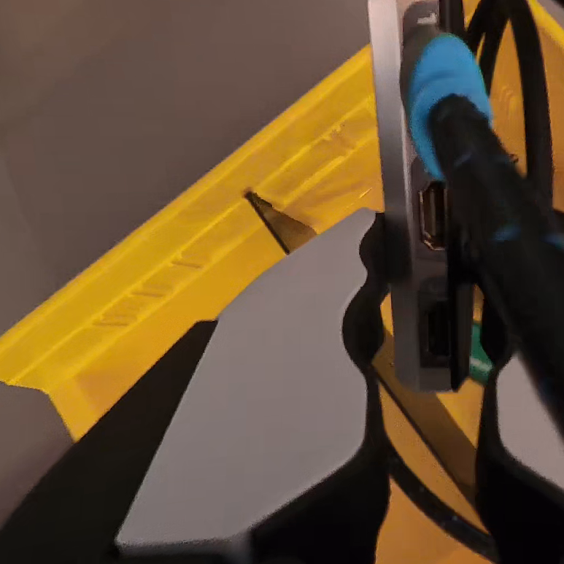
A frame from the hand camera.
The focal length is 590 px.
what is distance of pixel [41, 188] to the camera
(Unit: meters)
0.421 m
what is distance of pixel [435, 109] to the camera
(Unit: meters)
0.087 m
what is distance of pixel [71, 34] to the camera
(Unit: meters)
0.423 m
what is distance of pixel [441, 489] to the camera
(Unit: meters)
0.304 m
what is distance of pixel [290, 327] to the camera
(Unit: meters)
0.097 m
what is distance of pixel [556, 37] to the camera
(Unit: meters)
0.208 m
